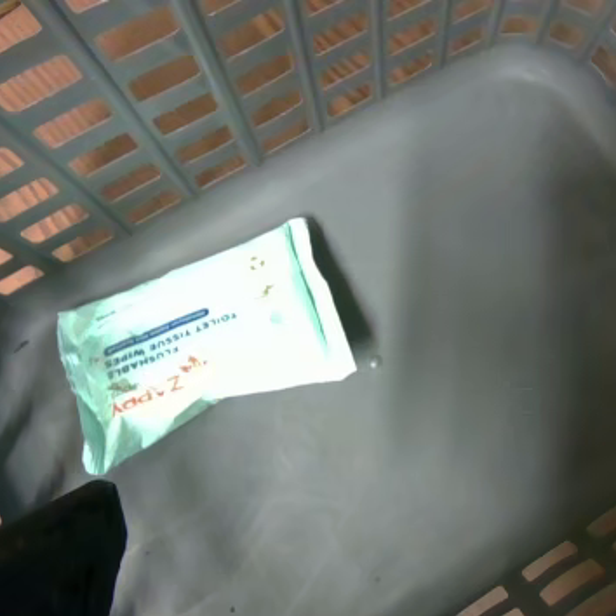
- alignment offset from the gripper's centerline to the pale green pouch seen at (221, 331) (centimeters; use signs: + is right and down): -7, 5
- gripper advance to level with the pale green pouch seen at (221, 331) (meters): 0.15
